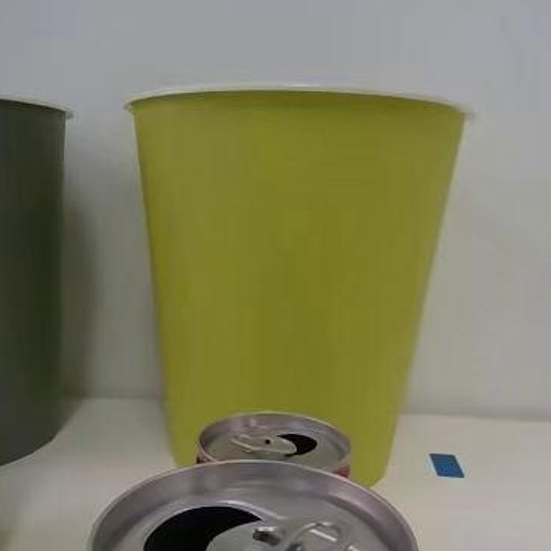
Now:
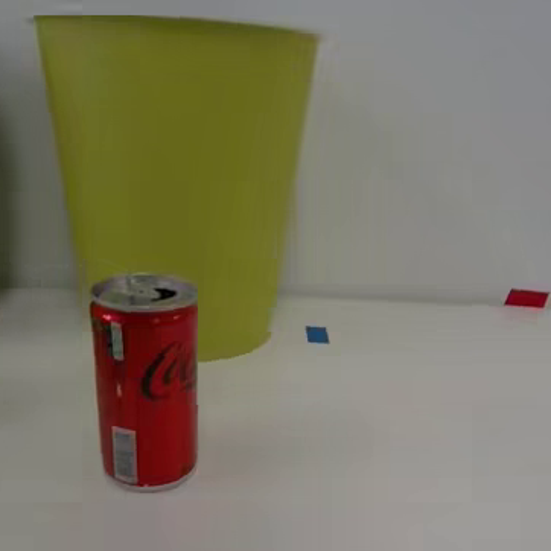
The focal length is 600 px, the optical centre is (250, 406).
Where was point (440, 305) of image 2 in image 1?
out of view
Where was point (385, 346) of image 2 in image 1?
[537, 482]
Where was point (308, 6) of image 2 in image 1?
[435, 91]
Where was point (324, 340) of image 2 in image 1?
[457, 473]
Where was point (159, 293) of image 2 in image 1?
[292, 443]
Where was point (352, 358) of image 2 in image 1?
[499, 499]
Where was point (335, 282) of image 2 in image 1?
[456, 397]
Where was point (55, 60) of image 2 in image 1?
[154, 147]
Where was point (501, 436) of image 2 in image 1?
out of view
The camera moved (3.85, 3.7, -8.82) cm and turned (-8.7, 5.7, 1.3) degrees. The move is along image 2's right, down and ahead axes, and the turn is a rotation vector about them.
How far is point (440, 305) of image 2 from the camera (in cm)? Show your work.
Same point in image 1: out of view, so can't triangulate
Depth ~ 62.6 cm
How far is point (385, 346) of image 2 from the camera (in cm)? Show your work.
Same point in image 1: (537, 482)
Lens distortion: small
Without the rotation = (537, 482) rotated by (8.7, -5.7, -1.3) degrees = (466, 384)
Parallax in x = 466 - 385 = 81 px
Pixels from centre = 466 - 250 = 216 px
Depth = (focal length * move right - pixels from centre * move ahead) / parallax = (600 * 3.85 - 216 * (-8.82)) / 81 = (2310 - (-1905.12)) / 81 = 4215.12 / 81 = 52.0 cm
